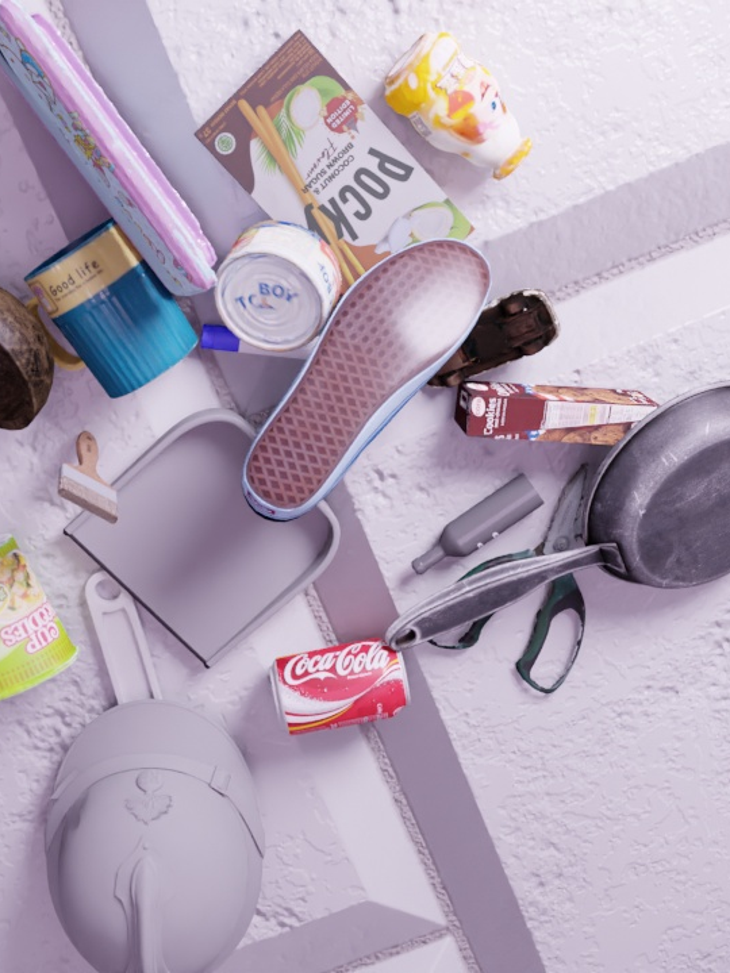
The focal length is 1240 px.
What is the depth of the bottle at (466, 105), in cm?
86.2
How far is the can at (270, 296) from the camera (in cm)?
88.6
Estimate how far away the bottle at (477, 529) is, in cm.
97.3
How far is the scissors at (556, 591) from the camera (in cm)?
99.4
